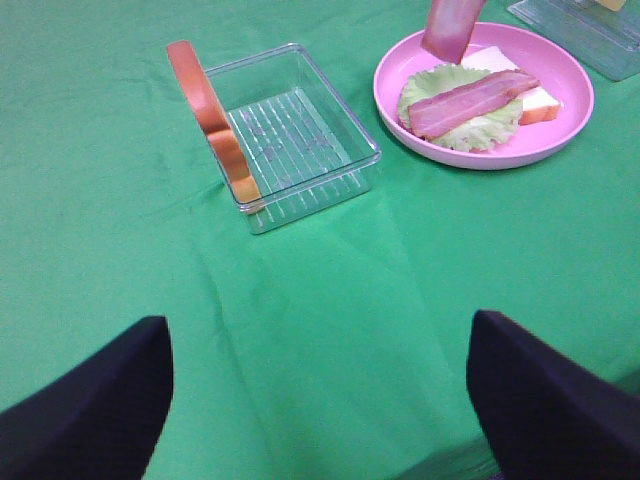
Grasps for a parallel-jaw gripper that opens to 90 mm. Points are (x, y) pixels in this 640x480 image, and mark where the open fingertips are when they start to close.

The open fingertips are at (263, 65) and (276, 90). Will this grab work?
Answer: Yes

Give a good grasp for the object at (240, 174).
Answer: [[305, 111], [345, 95]]

